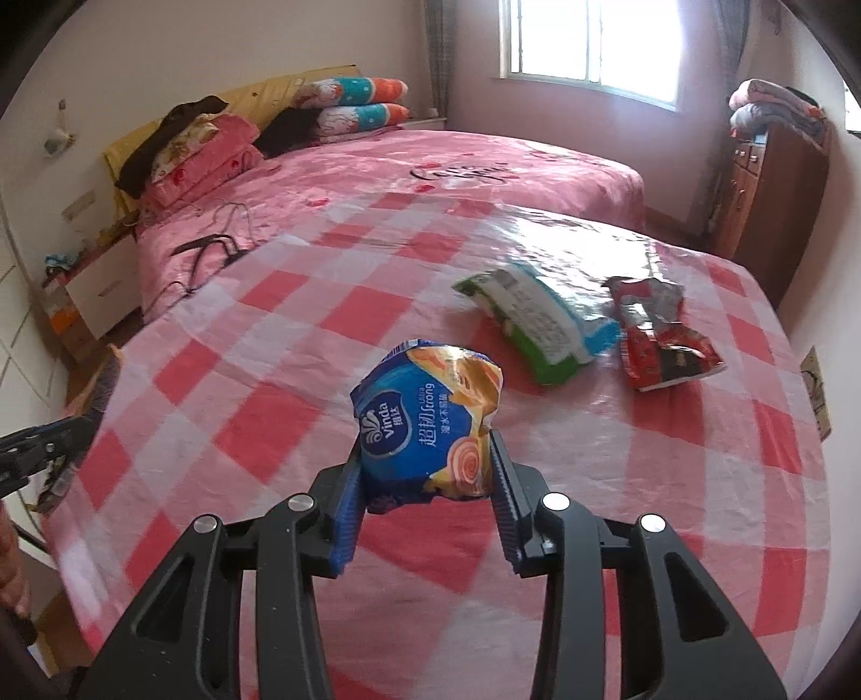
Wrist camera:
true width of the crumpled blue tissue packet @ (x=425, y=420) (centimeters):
4.6
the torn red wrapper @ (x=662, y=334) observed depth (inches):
7.3
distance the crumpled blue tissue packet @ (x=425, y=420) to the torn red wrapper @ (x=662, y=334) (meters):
0.183
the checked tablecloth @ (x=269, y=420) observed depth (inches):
7.0
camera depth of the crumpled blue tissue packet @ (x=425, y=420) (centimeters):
9.6
